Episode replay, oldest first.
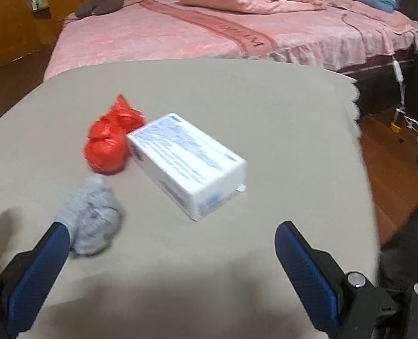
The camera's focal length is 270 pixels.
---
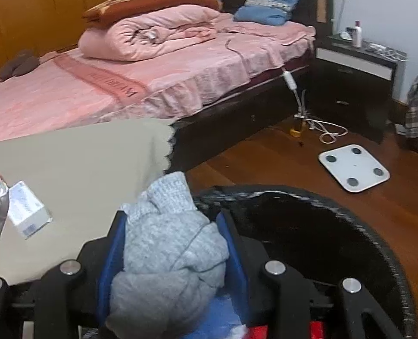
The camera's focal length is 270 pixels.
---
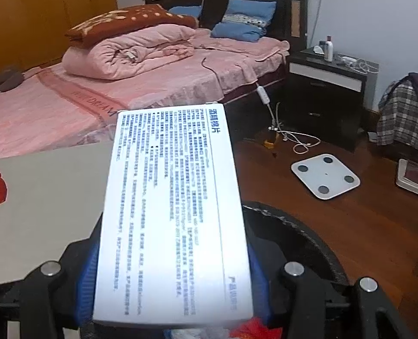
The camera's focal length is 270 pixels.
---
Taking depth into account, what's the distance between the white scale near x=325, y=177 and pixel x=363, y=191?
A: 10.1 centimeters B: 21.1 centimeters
B
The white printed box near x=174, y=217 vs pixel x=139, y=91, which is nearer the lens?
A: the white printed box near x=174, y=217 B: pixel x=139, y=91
A
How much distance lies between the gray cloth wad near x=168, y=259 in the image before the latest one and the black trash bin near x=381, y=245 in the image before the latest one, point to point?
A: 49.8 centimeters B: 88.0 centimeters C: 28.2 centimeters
C
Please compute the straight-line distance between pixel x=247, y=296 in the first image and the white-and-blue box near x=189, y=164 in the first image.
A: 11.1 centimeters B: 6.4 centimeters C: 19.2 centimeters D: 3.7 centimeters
A
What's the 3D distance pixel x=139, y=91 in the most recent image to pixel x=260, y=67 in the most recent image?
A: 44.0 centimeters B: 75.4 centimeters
B
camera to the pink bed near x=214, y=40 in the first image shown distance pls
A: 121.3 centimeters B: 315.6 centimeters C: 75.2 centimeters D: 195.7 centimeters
C
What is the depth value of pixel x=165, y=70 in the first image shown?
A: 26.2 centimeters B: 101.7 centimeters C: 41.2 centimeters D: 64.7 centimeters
C
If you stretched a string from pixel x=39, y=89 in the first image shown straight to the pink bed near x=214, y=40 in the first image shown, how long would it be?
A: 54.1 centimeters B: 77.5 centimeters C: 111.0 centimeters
A
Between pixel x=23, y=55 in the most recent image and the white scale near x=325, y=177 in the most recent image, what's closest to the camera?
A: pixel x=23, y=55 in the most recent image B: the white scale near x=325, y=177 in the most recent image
B
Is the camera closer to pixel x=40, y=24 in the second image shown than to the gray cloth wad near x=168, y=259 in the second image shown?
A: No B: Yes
A
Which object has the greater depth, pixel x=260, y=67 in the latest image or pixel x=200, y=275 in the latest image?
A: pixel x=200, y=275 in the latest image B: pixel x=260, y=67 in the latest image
B
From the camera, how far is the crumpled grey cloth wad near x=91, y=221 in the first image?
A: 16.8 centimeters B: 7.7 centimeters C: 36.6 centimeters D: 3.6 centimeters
A
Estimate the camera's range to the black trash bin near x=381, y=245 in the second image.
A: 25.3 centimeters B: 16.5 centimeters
A
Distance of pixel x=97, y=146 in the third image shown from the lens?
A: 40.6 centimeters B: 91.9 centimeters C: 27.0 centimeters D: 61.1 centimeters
D
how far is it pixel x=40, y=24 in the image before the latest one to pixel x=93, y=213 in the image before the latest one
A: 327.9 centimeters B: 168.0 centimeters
A
